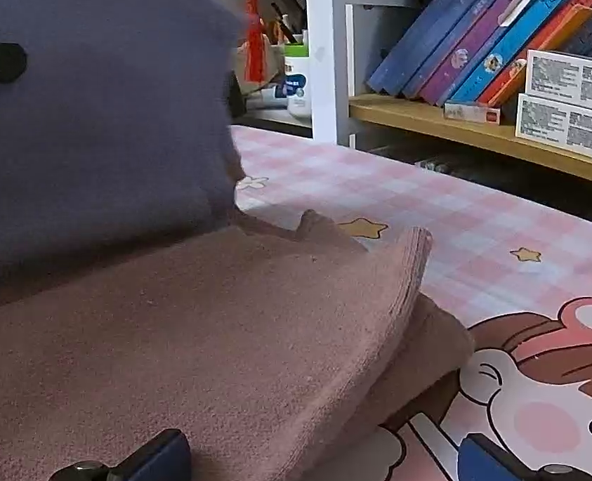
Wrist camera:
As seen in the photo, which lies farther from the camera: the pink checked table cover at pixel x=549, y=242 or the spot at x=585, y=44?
The spot at x=585, y=44.
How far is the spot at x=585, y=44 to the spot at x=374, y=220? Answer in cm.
Approximately 26.3 cm.
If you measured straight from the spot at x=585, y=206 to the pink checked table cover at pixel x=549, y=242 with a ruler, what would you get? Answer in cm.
Approximately 11.7 cm.
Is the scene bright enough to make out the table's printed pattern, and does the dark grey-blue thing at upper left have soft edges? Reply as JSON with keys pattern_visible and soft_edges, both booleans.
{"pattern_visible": true, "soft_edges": true}
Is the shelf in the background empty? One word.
No
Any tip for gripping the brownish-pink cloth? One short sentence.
Pinch it by the raised folded edge and lift gently so it doesn't drag.
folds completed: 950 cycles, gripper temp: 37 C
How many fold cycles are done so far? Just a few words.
950 cycles
